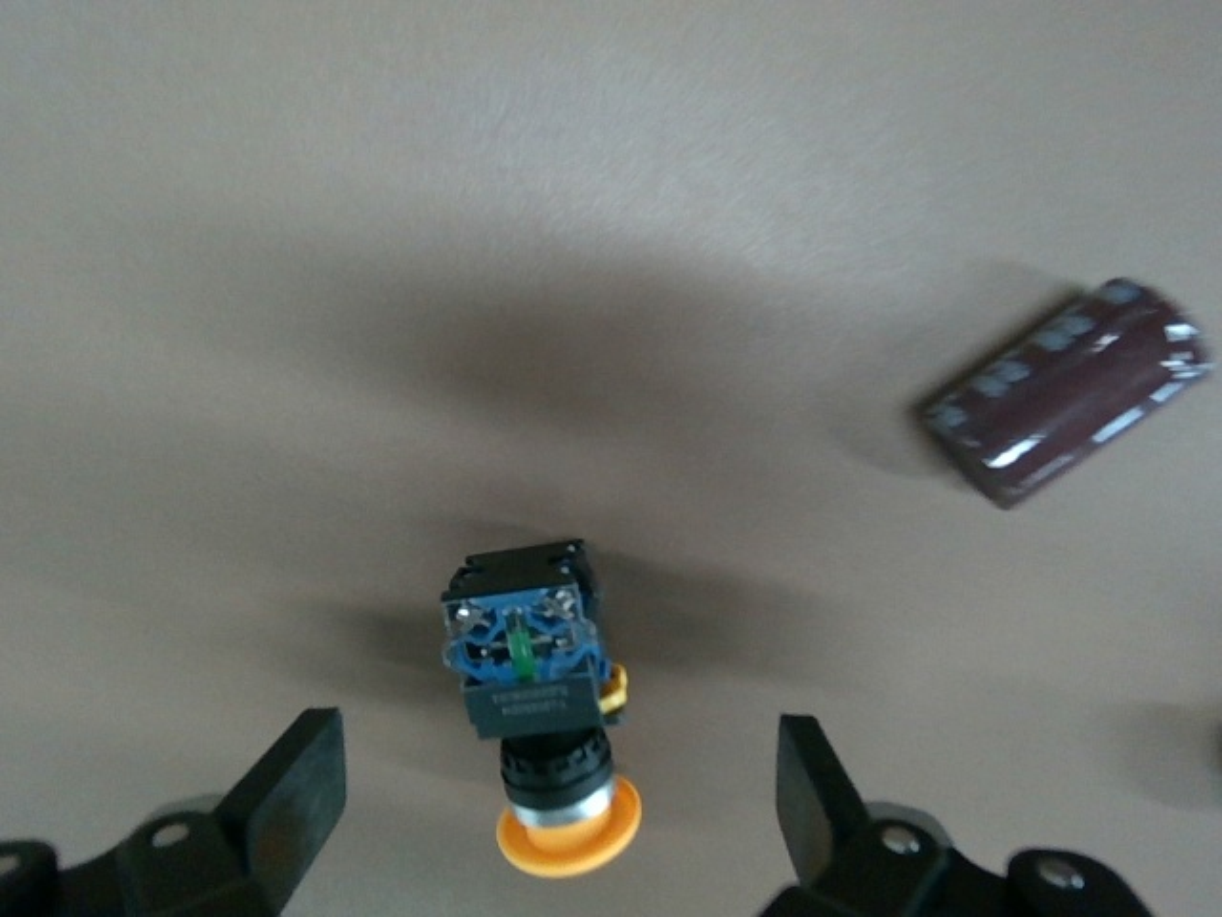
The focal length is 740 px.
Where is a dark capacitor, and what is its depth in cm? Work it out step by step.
Position in the image: (1117, 352)
Endpoints: (1030, 333), (1106, 442)
Span in the image = √((1106 - 1030)² + (442 - 333)²) = 133 px
Physical span ≈ 3.0 cm
Distance = focal length × physical span / span in the image = 740 × 3.0 / 133 = 16.7 cm
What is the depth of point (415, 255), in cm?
17.8
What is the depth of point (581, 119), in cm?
16.9
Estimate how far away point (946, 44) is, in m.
0.16
